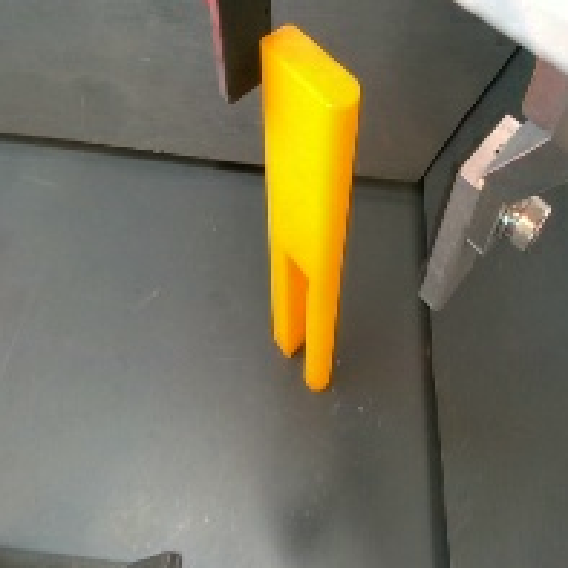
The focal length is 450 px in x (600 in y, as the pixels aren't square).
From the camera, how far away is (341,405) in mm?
255

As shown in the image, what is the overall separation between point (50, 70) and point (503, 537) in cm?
36.4

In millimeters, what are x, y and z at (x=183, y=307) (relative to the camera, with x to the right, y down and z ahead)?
(-62, 11, 285)

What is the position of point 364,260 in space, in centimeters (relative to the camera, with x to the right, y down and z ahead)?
(5.4, -1.2, 29.9)

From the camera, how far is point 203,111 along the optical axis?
32.8 centimetres

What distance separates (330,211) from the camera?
167 mm

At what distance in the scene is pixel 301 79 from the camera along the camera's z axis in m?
0.143

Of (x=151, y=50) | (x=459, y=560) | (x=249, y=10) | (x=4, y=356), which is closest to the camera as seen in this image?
(x=249, y=10)

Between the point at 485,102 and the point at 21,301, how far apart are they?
1.048 ft

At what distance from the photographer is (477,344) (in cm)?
23.8

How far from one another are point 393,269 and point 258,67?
0.168 metres

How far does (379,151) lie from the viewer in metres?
0.318

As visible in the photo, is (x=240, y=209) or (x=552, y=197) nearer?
(x=552, y=197)

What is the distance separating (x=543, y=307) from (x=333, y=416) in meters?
0.116

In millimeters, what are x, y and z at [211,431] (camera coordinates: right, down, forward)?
(-39, 60, 249)

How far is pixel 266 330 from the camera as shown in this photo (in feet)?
0.908

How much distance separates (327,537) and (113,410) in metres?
0.126

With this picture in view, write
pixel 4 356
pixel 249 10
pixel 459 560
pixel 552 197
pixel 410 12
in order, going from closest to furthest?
pixel 249 10 → pixel 459 560 → pixel 552 197 → pixel 4 356 → pixel 410 12

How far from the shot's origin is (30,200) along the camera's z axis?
0.326 metres

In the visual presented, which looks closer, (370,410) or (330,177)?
(330,177)

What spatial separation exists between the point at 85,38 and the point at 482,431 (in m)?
0.326

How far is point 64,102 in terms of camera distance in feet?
1.109

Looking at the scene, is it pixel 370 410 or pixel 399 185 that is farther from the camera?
pixel 399 185
